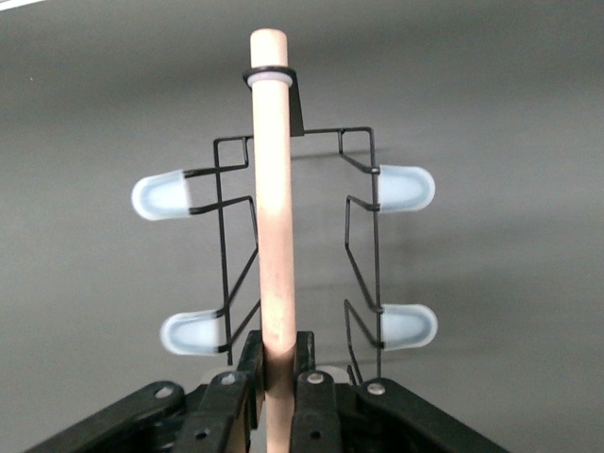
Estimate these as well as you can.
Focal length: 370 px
range to the spot at x=583, y=362	386 millimetres
farther from lens, the spot at x=480, y=217 or the spot at x=316, y=436	The spot at x=480, y=217
viewer distance to the spot at x=311, y=43	381 millimetres
the spot at x=428, y=55 distance from lens	370 millimetres
the spot at x=397, y=100 depth (from camera)	378 millimetres
sensor-to-spot at x=271, y=328 distance	139 millimetres
